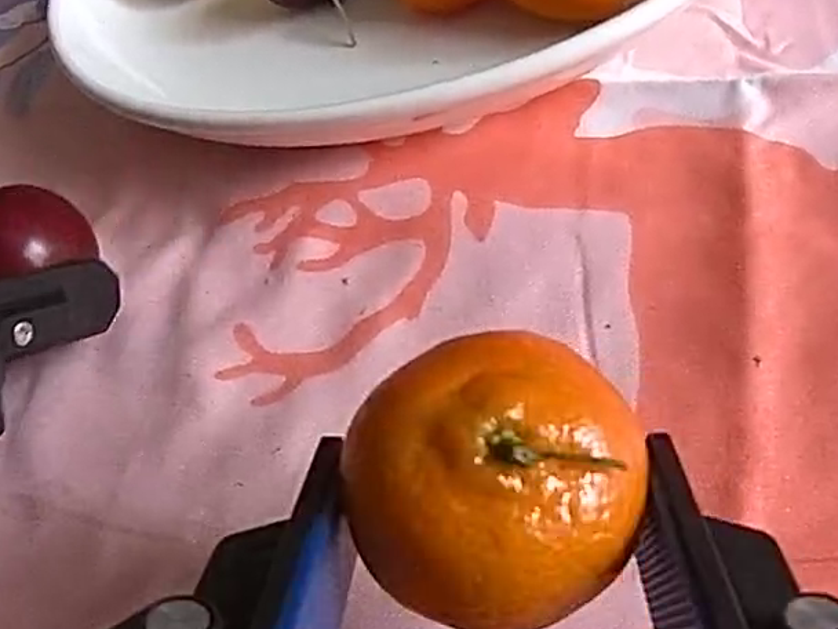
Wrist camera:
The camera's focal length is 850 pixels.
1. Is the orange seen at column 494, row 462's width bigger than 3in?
No
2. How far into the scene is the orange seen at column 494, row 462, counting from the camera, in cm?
9.3cm
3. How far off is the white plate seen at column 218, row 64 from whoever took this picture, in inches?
10.1in
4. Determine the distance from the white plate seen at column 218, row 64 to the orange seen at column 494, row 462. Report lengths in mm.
205mm
